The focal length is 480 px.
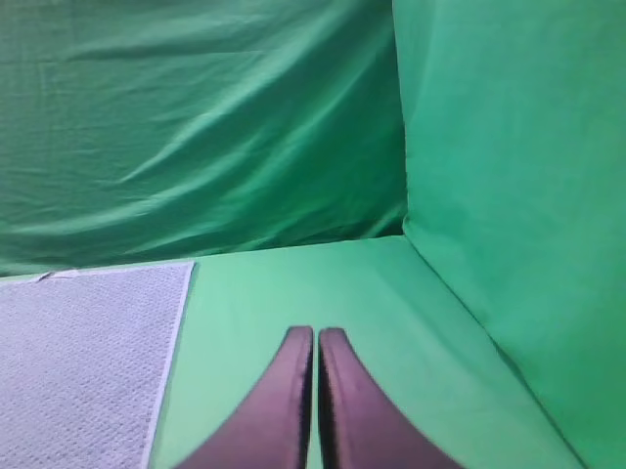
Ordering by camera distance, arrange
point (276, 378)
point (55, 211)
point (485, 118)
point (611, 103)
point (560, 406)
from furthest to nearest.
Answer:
point (55, 211), point (485, 118), point (560, 406), point (611, 103), point (276, 378)

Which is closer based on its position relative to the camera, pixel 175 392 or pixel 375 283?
pixel 175 392

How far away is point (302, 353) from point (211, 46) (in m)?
0.63

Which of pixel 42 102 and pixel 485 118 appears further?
pixel 42 102

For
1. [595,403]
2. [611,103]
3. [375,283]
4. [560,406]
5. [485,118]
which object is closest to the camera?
[611,103]

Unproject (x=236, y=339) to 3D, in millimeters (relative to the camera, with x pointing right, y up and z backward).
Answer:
(-89, -137, -561)

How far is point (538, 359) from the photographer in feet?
1.43

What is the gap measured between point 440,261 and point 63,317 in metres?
0.50

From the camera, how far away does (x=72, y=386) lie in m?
0.51

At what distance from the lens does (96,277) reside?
71.7 cm

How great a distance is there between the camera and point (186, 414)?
1.532ft

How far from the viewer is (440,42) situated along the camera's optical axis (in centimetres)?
53.3

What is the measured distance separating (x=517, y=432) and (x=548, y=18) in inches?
13.28

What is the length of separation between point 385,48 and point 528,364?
44.4 cm

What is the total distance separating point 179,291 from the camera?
2.173 ft

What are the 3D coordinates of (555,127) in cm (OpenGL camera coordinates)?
(18.1, 7.1, -36.3)

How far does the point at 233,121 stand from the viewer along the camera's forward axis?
699 mm

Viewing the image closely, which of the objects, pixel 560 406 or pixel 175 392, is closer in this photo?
pixel 560 406

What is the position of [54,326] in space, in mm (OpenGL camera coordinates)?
(-325, -132, -611)

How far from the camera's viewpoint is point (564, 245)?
1.233 feet

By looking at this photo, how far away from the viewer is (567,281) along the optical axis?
0.38m

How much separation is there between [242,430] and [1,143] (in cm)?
77.2

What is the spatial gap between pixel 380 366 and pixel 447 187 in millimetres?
230
